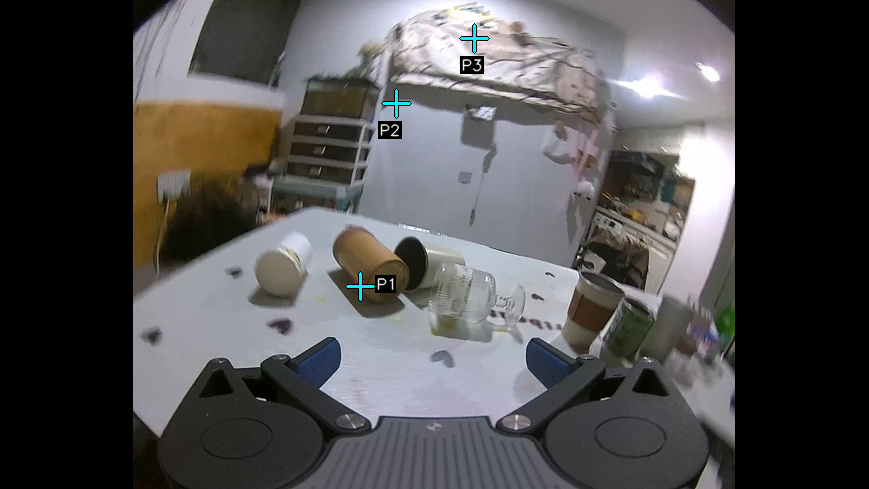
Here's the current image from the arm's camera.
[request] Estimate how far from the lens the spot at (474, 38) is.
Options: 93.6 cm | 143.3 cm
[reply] 93.6 cm
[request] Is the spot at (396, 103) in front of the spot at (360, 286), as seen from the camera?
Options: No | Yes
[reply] No
